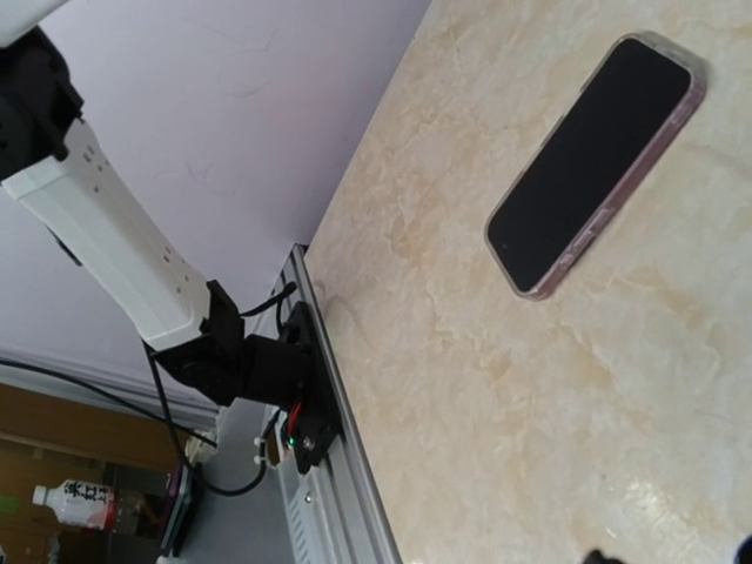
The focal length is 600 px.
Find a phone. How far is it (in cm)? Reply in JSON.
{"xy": [646, 88], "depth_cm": 28.2}
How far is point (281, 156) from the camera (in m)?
0.70
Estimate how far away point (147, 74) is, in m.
0.61
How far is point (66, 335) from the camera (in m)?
0.74
